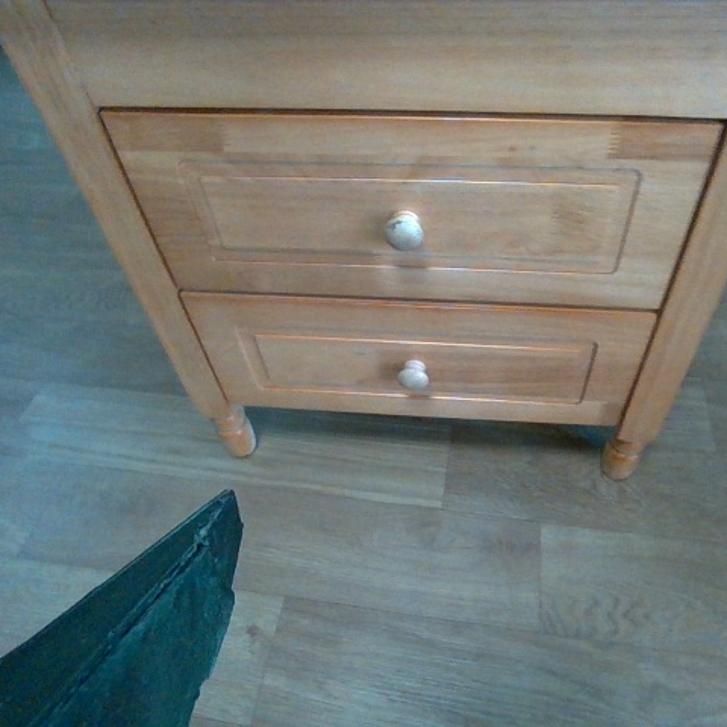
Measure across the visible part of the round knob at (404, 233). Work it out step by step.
Physical span: about 2.4 cm
Edge pixels: (397, 212), (409, 248)
Span in pixels = sqrt((409 - 397)^2 + (248 - 212)^2) = 38 px
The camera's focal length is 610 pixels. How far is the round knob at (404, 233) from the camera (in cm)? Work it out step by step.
Distance from the camera = focal length * physical span / span in pixels = 610 * 2.4 / 38 = 38.5 cm
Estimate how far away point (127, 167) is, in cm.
39.1
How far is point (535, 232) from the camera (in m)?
0.399
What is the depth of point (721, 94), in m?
0.320
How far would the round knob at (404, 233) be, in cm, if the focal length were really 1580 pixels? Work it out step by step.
Distance from the camera = focal length * physical span / span in pixels = 1580 * 2.4 / 38 = 99.8 cm
